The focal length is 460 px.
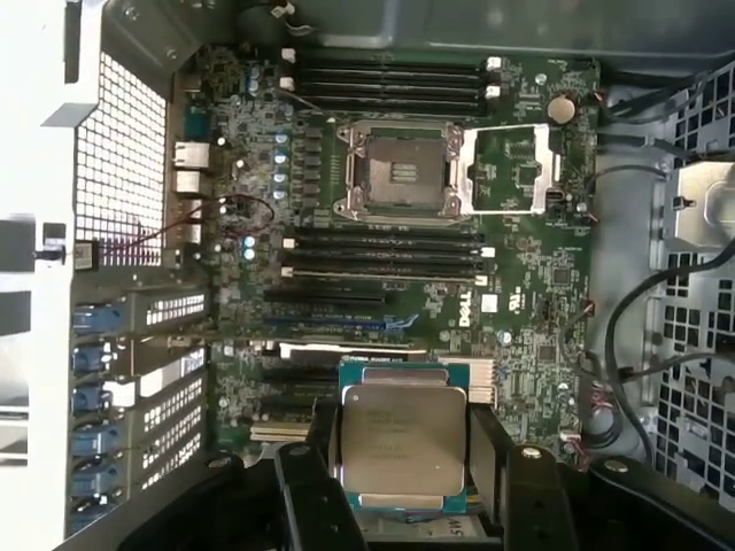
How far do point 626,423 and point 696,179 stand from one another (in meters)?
0.186

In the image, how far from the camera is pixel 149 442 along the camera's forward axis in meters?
0.256

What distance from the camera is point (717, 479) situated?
290 millimetres

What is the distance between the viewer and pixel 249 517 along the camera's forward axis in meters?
0.101

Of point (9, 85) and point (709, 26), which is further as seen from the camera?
point (9, 85)

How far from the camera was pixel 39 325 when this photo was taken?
193 mm

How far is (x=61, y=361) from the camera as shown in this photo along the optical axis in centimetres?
19.4

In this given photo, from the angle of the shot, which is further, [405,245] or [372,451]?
[405,245]

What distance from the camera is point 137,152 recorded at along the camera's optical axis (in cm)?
26.9

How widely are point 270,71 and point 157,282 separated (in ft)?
0.580

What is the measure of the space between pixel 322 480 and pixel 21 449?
37.5 cm

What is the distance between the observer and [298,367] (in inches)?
13.56

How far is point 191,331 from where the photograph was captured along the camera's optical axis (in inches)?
11.93

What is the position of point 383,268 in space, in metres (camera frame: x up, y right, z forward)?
(0.010, 0.011, 0.341)

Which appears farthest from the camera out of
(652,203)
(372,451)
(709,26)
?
(652,203)

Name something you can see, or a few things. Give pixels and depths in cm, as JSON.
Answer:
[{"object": "cpu", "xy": [402, 441], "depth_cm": 15.8}]

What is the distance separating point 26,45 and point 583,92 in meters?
0.439

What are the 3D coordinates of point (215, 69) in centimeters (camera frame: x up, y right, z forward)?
(15.9, -11.5, 33.8)
